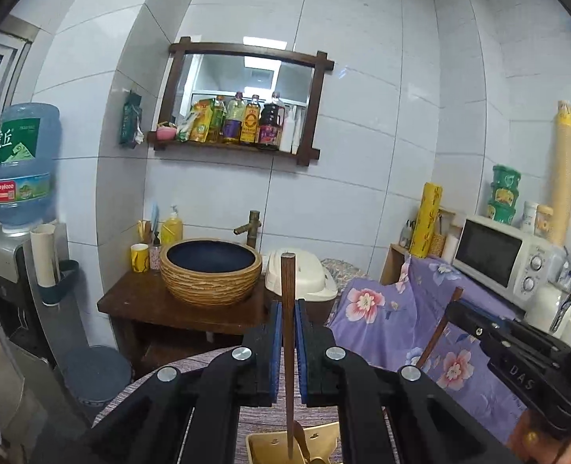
Checking: how far is the spot at pixel (207, 246) from my camera right now?
a: 211.8 cm b: 99.6 cm
Answer: b
Please verify whether the lens is less than 200 cm from the spot at pixel (405, 116).
a: No b: Yes
Answer: b
Let me know the depth of the spot at pixel (417, 87).
a: 212.7 cm b: 437.0 cm c: 103.6 cm d: 50.4 cm
Answer: c
Quick one: depth of the spot at pixel (206, 304)?
a: 20.7 cm b: 39.0 cm c: 73.2 cm d: 137.6 cm
Answer: c
Can you tell how far the spot at pixel (347, 123) is from the camera?
a: 105.6 cm b: 70.9 cm
Answer: a
which is nearer, the spot at pixel (278, 101) or the spot at pixel (383, 149)
a: the spot at pixel (383, 149) b: the spot at pixel (278, 101)
Answer: b
